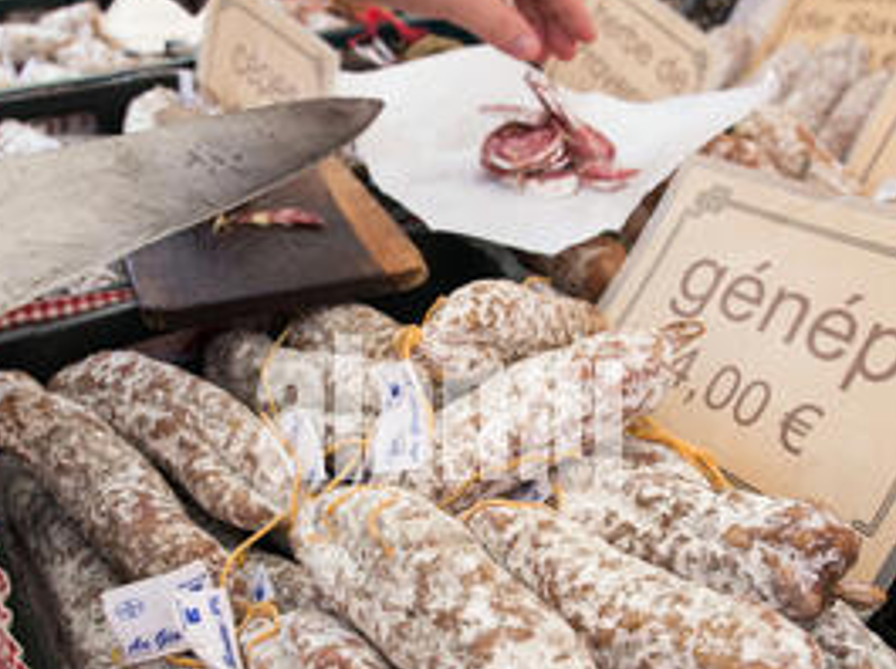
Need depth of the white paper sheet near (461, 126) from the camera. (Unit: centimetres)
62 cm
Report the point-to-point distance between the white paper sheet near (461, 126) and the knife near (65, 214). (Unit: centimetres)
26 cm
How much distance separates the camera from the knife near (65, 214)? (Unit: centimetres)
44 cm
